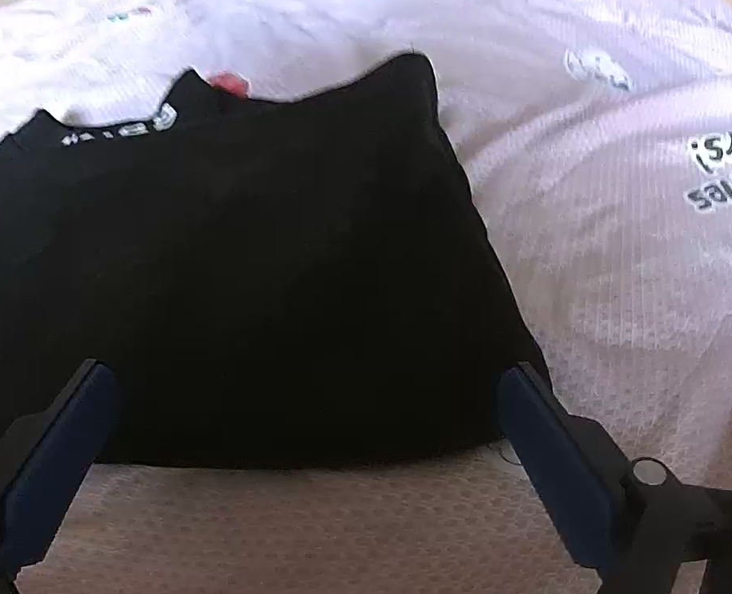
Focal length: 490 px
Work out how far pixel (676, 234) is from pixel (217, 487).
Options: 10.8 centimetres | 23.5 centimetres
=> 23.5 centimetres
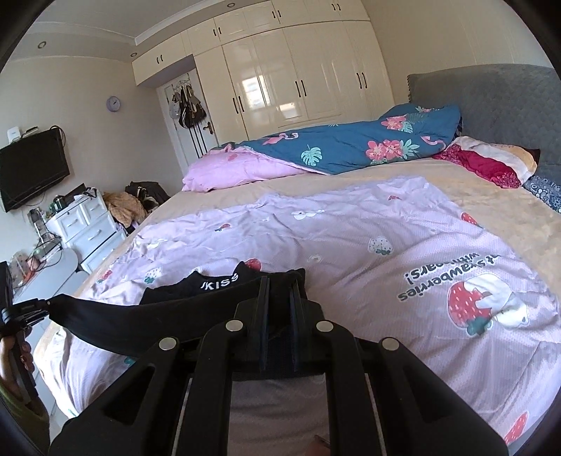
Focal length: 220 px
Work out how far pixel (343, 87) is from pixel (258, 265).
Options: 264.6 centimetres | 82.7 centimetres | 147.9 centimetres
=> 264.6 centimetres
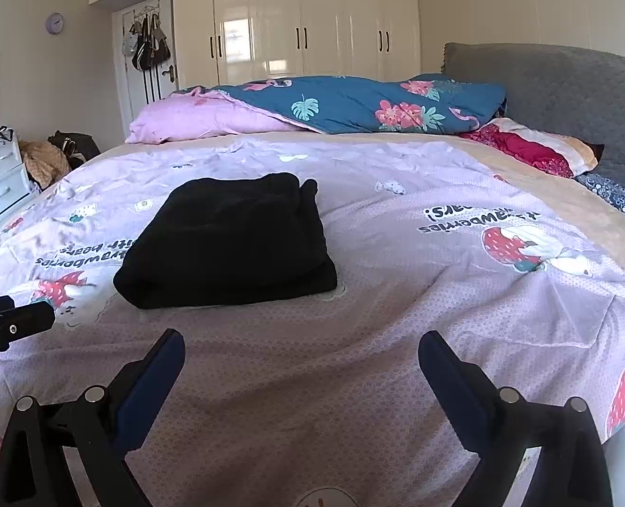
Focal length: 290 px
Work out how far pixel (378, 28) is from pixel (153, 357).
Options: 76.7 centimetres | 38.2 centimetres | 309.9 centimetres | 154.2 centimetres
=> 309.9 centimetres
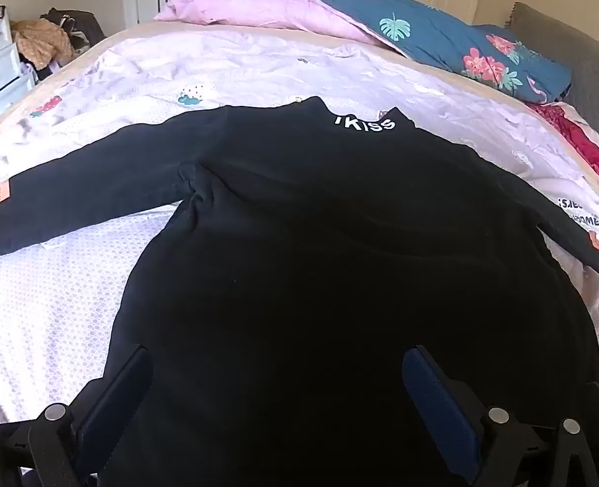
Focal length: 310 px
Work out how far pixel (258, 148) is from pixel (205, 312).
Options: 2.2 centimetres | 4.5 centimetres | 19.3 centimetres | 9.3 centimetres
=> 19.3 centimetres
